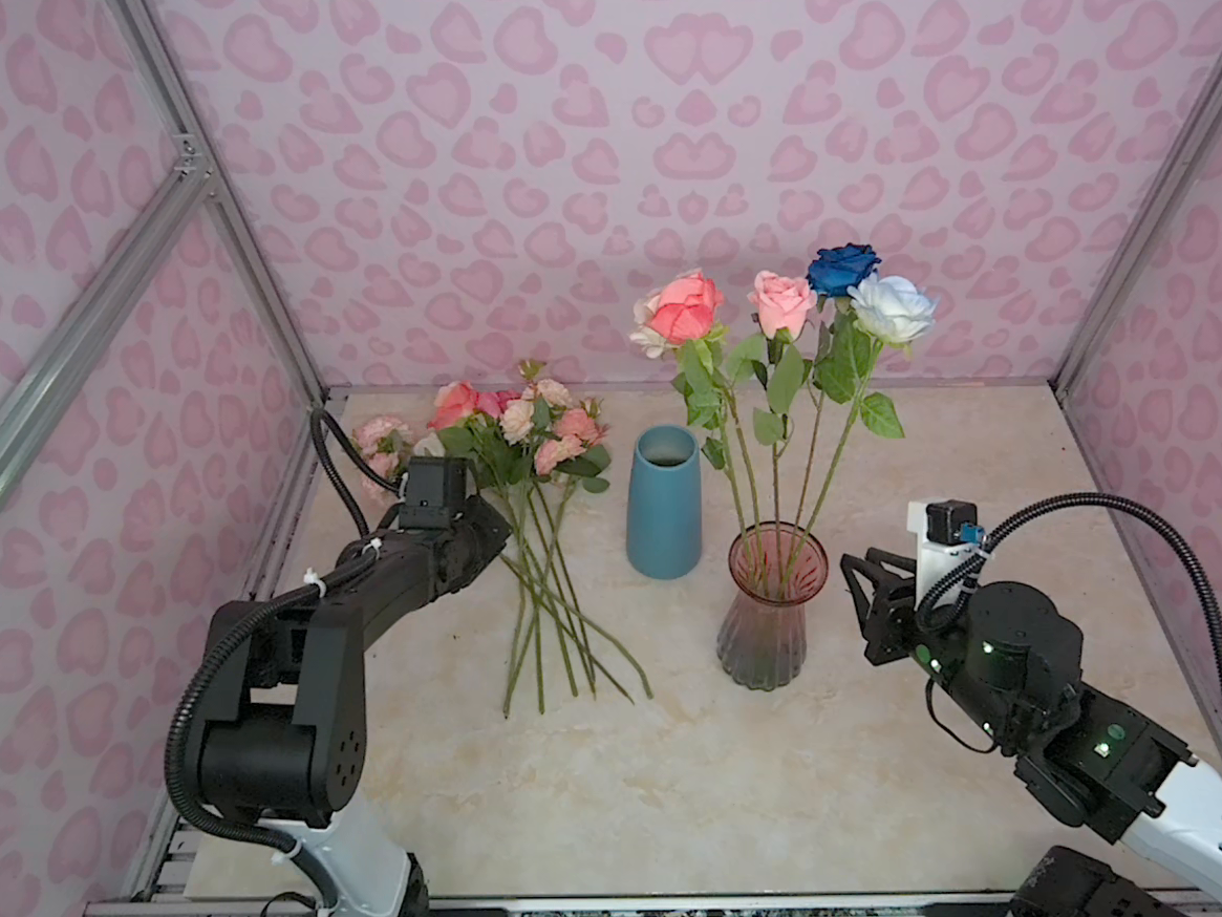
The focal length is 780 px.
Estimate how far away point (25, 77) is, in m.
0.715
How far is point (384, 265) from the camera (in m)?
1.096
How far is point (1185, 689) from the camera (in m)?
0.950
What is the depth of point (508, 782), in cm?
85.6
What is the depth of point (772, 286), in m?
0.714
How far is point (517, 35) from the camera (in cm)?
87.4
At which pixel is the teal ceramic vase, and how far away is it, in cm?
(664, 499), 91.2 cm
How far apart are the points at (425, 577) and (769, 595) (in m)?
0.318
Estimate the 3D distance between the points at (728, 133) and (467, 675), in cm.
72.9
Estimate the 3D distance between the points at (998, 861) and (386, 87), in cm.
108.2
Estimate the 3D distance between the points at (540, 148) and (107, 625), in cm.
72.6
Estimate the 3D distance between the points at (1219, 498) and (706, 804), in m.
0.720
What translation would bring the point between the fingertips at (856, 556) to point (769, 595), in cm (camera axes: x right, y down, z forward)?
-7.9, 3.9, 1.4
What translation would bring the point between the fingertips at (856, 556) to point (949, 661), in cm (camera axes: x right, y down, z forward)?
4.0, 6.6, -12.4
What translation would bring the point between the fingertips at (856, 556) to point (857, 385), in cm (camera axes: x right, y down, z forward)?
-0.4, -15.9, -1.9
